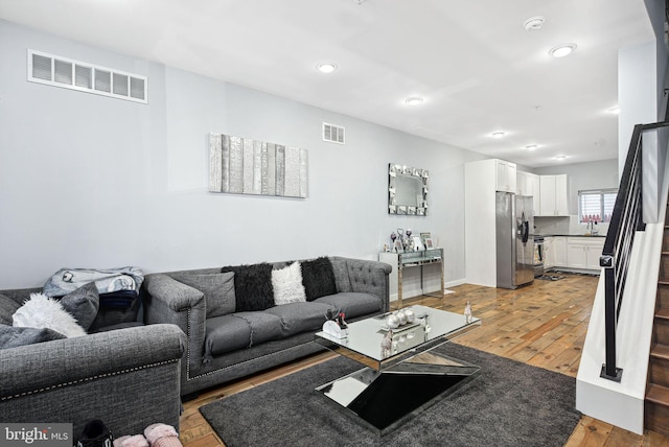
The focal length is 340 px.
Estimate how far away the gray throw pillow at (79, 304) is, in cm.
207.6
